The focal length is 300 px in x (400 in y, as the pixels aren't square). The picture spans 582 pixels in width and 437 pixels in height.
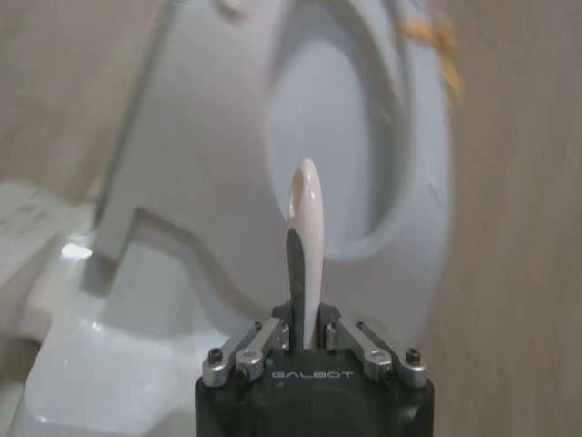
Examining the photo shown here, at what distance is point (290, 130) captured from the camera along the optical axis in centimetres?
37.4

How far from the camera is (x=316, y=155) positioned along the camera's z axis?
1.302ft

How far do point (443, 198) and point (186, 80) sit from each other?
32.6 cm

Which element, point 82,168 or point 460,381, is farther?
point 460,381

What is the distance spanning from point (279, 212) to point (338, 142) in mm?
164

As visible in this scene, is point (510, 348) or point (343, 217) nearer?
point (343, 217)

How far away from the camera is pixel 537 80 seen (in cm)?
66.0

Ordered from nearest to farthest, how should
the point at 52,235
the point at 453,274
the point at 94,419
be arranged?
1. the point at 94,419
2. the point at 52,235
3. the point at 453,274

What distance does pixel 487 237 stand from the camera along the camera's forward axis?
645 mm

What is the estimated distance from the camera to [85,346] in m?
0.235

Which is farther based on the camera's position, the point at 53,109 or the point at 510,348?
the point at 510,348

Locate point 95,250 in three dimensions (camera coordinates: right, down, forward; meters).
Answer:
(-0.173, 0.018, 0.256)

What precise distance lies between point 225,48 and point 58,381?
0.754 feet

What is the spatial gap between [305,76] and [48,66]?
1.413 ft

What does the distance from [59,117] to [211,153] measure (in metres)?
0.404

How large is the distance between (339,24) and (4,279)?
41.6 cm

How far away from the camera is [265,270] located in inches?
12.19

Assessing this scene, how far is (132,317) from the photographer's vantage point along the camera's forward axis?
0.263 m

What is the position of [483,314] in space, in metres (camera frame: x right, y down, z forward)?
(0.392, 0.141, 0.606)

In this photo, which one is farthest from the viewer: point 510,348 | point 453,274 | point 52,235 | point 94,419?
point 453,274

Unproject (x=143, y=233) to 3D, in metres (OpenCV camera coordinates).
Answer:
(-0.135, 0.007, 0.264)

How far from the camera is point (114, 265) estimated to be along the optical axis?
258 mm

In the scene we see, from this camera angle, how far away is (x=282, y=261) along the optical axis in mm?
313
